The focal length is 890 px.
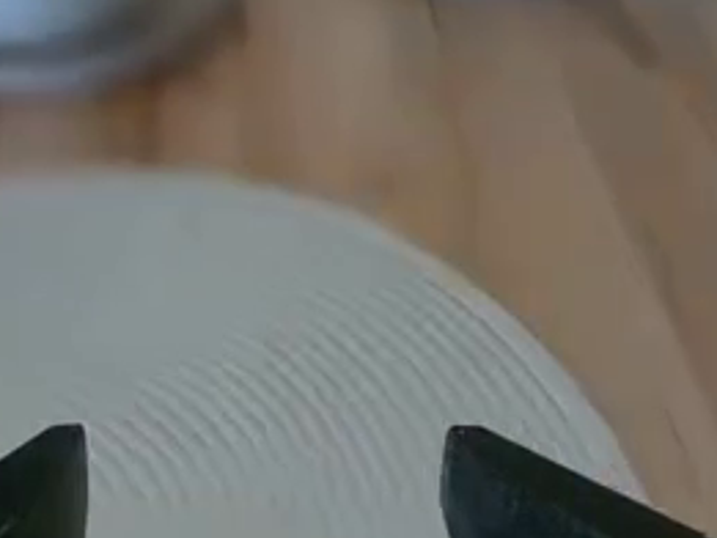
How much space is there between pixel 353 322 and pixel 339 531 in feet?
0.254

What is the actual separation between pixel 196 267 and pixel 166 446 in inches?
3.10

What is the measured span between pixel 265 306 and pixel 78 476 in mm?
203

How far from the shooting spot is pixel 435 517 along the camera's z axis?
0.237 m

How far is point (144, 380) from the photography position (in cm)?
27.2

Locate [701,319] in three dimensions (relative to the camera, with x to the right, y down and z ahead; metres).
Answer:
(0.101, 0.016, 0.292)

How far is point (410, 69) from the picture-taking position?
0.412 m

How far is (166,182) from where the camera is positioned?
13.74 inches

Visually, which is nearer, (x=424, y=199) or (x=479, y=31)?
(x=424, y=199)

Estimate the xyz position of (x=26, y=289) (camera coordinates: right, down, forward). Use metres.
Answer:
(-0.119, 0.007, 0.303)

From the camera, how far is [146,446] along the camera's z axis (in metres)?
0.253

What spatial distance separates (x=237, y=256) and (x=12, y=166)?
0.122 meters

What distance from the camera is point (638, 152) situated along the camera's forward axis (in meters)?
0.358

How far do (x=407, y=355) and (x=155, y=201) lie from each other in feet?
0.403

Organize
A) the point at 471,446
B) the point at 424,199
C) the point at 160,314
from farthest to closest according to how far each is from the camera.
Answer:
1. the point at 424,199
2. the point at 160,314
3. the point at 471,446

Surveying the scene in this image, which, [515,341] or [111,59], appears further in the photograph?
[111,59]

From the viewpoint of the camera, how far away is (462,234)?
1.064 feet

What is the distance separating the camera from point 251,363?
10.92 inches

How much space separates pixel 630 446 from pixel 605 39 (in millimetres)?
228

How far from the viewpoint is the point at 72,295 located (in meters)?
0.301

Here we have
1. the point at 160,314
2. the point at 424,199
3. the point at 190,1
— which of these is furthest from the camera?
the point at 190,1

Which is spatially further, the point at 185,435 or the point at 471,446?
the point at 185,435

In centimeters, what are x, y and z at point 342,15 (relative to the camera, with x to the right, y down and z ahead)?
(-1.0, -12.6, 45.5)
